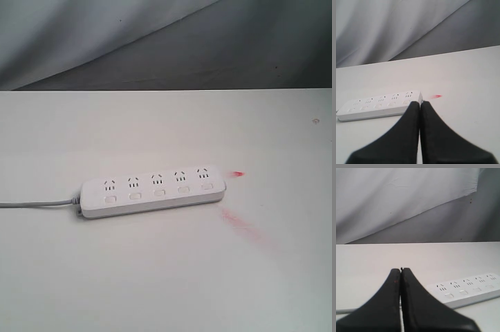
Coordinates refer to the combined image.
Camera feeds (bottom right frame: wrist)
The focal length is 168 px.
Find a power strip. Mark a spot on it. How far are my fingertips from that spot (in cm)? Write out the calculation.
Where the fingertips would meet: at (401, 287), depth ≈ 12.0 cm
Power strip: at (471, 291), depth ≈ 41.6 cm
Ahead = object depth − fingertip depth = 41.6 − 12.0 = 29.6 cm
Right of the fingertips ≈ 17.5 cm
Down from the fingertips ≈ 8.8 cm
Distance = √(ahead² + right² + down²) = √(29.6² + 17.5² + 8.8²) = 35.5 cm
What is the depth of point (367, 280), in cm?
47.5
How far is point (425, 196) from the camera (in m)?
0.908
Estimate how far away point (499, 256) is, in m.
0.700
